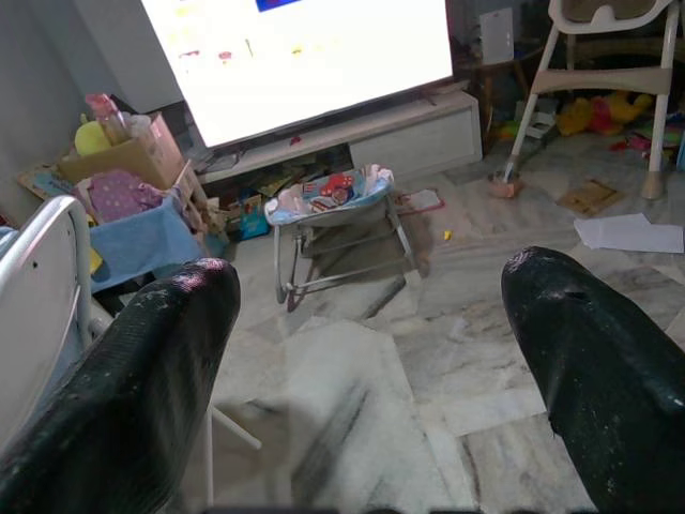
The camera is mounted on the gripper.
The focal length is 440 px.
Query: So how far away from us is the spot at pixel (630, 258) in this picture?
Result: 48.2in
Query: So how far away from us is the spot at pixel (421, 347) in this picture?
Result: 45.6in
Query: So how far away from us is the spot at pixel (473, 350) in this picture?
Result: 43.5in
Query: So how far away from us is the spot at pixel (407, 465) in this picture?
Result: 36.0in
